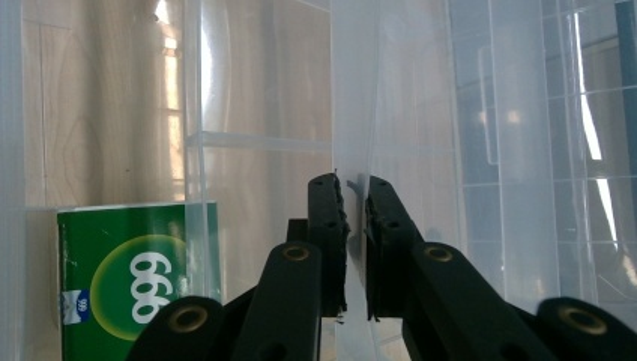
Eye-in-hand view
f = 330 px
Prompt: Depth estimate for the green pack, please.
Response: About 0.163 m.

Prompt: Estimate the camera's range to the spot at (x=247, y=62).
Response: About 0.297 m.

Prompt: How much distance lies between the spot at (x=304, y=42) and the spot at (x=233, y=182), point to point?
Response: About 0.165 m.

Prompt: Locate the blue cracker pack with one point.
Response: Not found.

